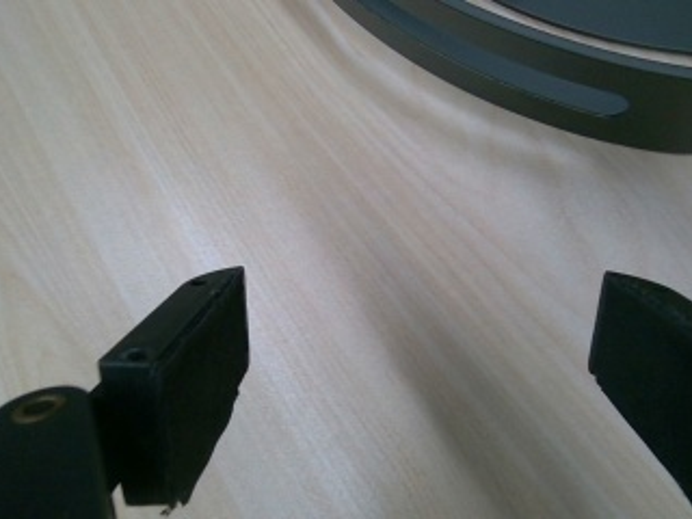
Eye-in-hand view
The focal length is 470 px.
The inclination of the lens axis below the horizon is 74 deg.
